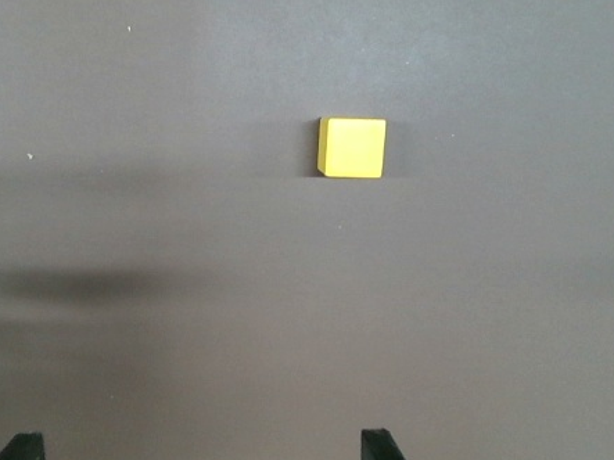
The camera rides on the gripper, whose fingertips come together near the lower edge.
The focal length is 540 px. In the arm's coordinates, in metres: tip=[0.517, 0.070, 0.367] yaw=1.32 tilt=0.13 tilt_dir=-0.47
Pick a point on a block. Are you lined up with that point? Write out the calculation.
Block: pixel (354, 146)
Where the gripper would land: (235, 212)
Error right in the picture: about 0.105 m
Error up in the picture: about 0.066 m
Picture right, in the arm's axes = (cos(yaw), sin(yaw)) = (cos(1.32), sin(1.32)) = (0.248, 0.969)
Picture up, in the arm's axes = (-sin(yaw), cos(yaw)) = (-0.969, 0.248)
Move = error right * picture right + error up * picture up = 0.105 * (0.248, 0.969) + 0.066 * (-0.969, 0.248) = (-0.038, 0.118) m
New position = tip + move = (0.517, 0.070) + (-0.038, 0.118) = (0.479, 0.188) m
Length of the move = sqrt((-0.038)^2 + 0.118^2) = 0.124 m
Lined up (within 0.02 m)? 0.124 >= 0.02, so no
